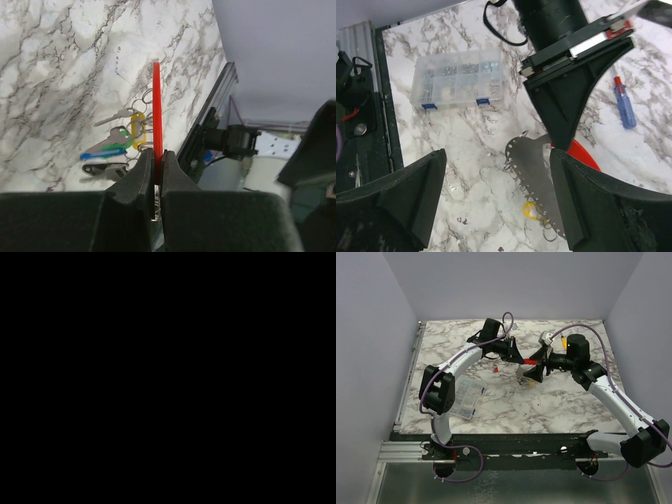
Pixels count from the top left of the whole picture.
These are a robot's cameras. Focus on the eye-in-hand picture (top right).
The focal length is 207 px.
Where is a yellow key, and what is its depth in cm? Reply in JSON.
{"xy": [530, 210], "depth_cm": 37.2}
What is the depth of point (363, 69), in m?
0.538
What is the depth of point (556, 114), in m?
0.210
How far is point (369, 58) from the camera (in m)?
0.565
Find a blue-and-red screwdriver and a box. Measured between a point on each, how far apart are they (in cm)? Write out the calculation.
Blue-and-red screwdriver: pixel (623, 107), depth ≈ 42.2 cm
Box: pixel (456, 79), depth ≈ 44.7 cm
Offset across the image ≈ 35.6 cm
Depth offset = 44.7 − 42.2 = 2.5 cm
Straight-line distance = √(offset across the image² + depth offset²) = √(35.6² + 2.5²) = 35.7 cm
